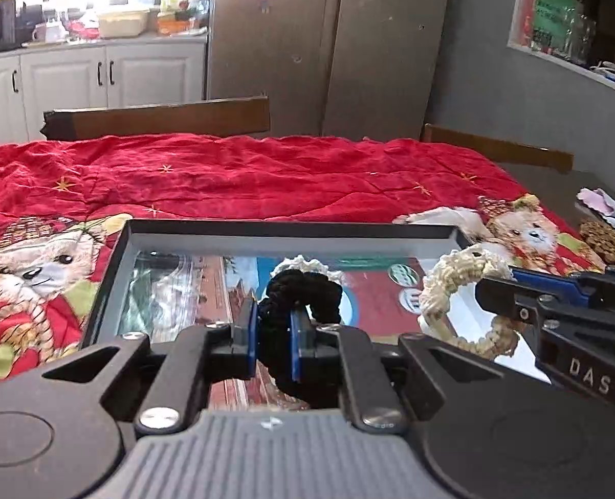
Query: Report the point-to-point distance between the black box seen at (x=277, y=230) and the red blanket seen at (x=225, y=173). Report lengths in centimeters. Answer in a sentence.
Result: Measured in 3D, the distance from the black box seen at (x=277, y=230) to the red blanket seen at (x=225, y=173) is 16.2 centimetres.
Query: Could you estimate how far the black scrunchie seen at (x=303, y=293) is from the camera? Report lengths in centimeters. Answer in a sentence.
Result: The black scrunchie seen at (x=303, y=293) appears at a camera distance of 15.2 centimetres.
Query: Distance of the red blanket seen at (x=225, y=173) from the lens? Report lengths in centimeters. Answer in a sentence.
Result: The distance between the lens and the red blanket seen at (x=225, y=173) is 45.6 centimetres.
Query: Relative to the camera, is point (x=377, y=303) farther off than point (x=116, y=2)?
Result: No.
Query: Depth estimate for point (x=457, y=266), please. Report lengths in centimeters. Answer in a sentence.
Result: The depth at point (x=457, y=266) is 19.9 centimetres.
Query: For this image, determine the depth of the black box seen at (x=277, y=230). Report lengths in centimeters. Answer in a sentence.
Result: Measured from the camera, the black box seen at (x=277, y=230) is 33.3 centimetres away.
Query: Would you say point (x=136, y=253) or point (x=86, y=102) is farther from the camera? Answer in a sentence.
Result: Of the pair point (x=136, y=253) and point (x=86, y=102), the one farther out is point (x=86, y=102).
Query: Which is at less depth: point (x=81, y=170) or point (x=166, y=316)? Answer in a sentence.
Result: Out of point (x=81, y=170) and point (x=166, y=316), closest to the camera is point (x=166, y=316).
